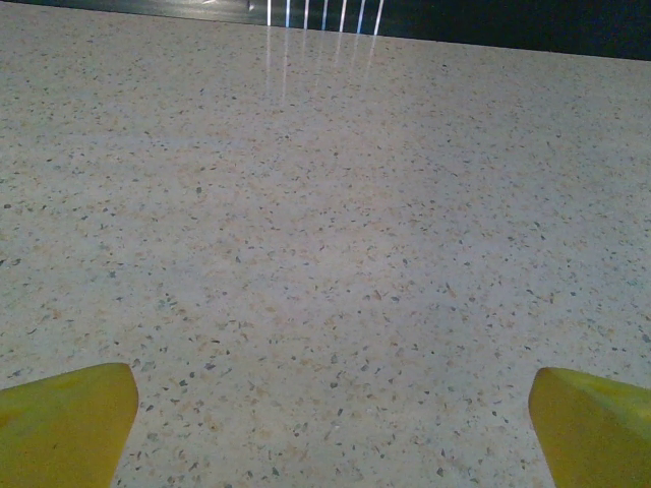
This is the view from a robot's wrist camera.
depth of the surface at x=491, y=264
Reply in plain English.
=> The surface at x=491, y=264 is at a depth of 22.4 centimeters.
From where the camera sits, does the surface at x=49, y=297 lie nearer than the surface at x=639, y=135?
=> yes
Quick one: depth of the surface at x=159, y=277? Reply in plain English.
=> In this image, the depth of the surface at x=159, y=277 is roughly 19.4 centimeters.
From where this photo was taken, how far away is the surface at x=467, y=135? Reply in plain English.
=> The surface at x=467, y=135 is at a depth of 30.8 centimeters.
